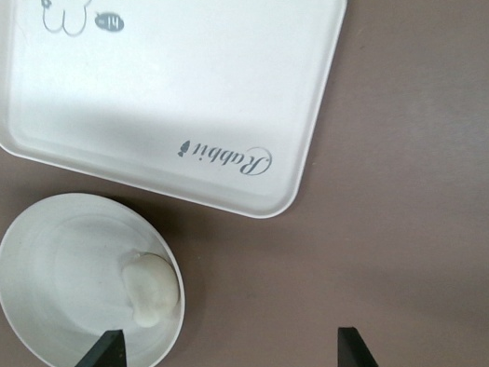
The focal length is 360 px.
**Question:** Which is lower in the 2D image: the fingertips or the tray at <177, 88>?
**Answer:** the fingertips

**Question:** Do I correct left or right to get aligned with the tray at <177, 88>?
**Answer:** left

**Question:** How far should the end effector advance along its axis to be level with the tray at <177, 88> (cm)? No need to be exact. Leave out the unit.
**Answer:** 18

